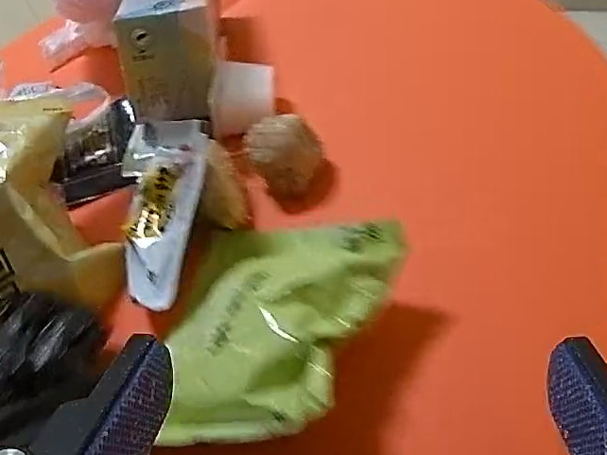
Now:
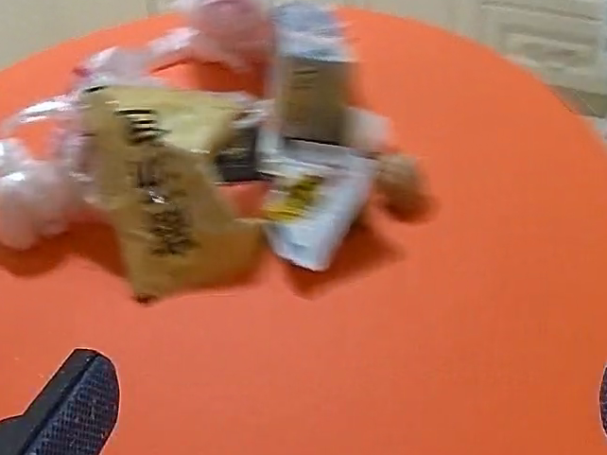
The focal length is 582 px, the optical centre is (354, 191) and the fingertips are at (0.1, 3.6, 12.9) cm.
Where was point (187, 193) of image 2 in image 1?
[0, 234]
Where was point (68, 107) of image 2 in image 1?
out of view
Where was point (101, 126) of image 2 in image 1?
out of view
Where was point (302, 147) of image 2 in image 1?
[161, 131]
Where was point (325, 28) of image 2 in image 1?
out of view
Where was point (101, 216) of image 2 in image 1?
out of view
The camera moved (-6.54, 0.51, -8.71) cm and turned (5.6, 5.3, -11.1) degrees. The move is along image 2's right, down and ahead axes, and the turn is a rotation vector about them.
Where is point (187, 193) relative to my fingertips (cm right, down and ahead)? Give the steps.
Match in image 1: (0, 234)
Lens distortion: too large to triangulate
Estimated depth ≈ 24.7 cm
Right of the camera ≈ -7.3 cm
Down from the camera ≈ 0.1 cm
From the fingertips = (right, down, depth) − fingertips = (-7.3, 0.1, 24.7) − (0.1, 3.6, 12.9) = (-7.4, -3.5, 11.8) cm
If I closed now, would that point be between the fingertips? no
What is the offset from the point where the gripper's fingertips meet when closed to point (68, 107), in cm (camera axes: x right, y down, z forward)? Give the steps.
Match in image 1: out of view, so can't triangulate
Estimated depth ≈ 26.3 cm
Right of the camera ≈ -14.2 cm
Down from the camera ≈ -4.2 cm
From the fingertips = (right, down, depth) − fingertips = (-14.2, -4.2, 26.3) − (0.1, 3.6, 12.9) = (-14.3, -7.8, 13.4) cm
If I closed now, would that point be between the fingertips? no
